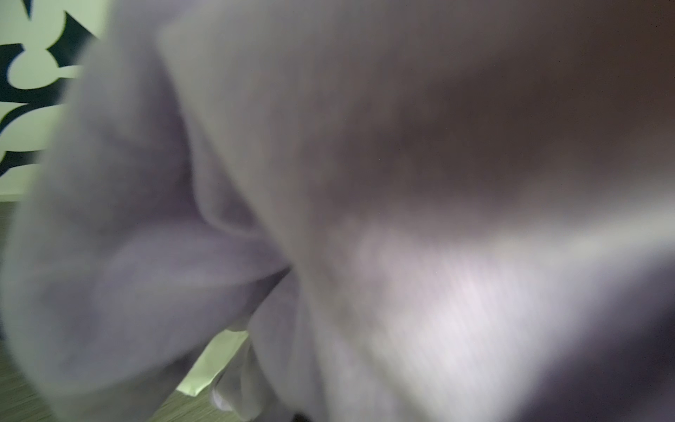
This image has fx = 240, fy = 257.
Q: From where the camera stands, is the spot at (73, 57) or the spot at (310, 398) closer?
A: spot at (310, 398)
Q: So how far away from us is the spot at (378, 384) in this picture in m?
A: 0.060
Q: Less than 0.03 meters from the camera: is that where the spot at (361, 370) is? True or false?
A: false
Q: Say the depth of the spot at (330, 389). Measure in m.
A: 0.060
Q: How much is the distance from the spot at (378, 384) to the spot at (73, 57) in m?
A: 0.497
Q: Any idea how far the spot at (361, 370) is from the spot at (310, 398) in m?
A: 0.017
